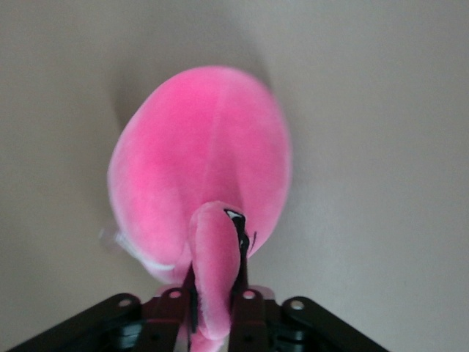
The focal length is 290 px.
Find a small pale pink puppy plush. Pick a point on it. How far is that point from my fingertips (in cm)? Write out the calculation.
Where the fingertips would meet: pixel (218, 286), depth: about 16.4 cm
Small pale pink puppy plush: pixel (202, 150), depth: about 17.6 cm
Ahead = object depth - fingertip depth = 17.6 - 16.4 = 1.2 cm
Right of the fingertips: about -1.1 cm
Down from the fingertips: about -8.0 cm
Straight-line distance = sqrt(ahead^2 + right^2 + down^2) = sqrt(1.2^2 + (-1.1)^2 + (-8.0)^2) = 8.2 cm
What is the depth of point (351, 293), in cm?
37.9
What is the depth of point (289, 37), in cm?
24.1
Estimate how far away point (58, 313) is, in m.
0.457
